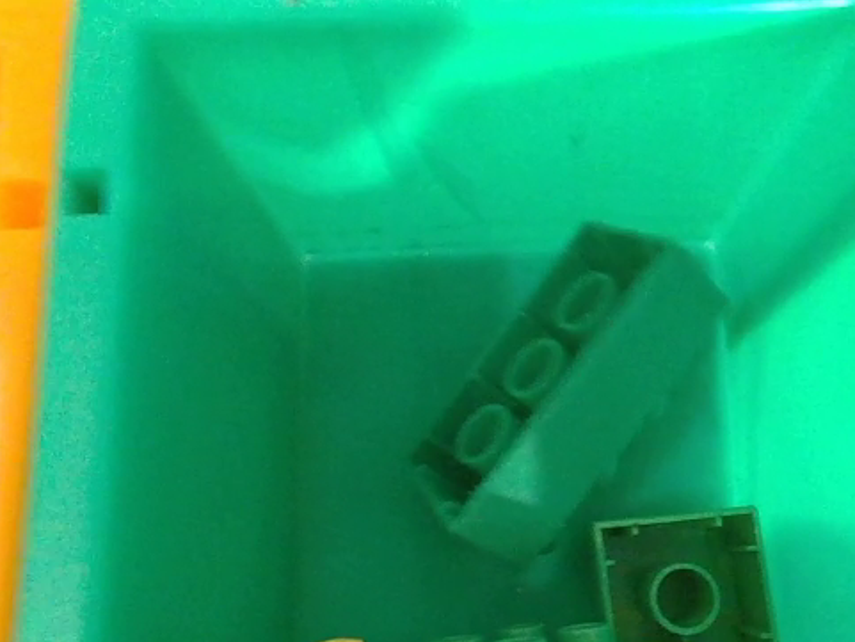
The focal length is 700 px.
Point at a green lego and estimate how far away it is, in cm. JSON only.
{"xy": [683, 582], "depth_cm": 13.4}
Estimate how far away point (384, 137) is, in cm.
12.0
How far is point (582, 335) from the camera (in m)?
0.13
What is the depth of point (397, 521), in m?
0.16
